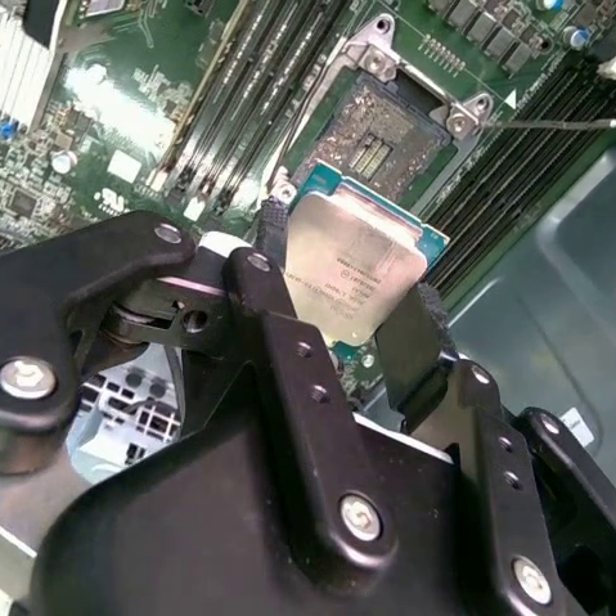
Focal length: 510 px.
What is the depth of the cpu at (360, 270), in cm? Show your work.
Actual size ≈ 4.1 cm
Edges: (287, 225), (402, 296)
Size in the image = √((402 − 287)² + (296 − 225)²) = 135 px
Distance from the camera = focal length × actual size ÷ size in the image = 510 × 4.1 ÷ 135 = 15.5 cm
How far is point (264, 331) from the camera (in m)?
0.09
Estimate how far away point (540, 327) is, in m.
0.22
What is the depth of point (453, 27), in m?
0.21
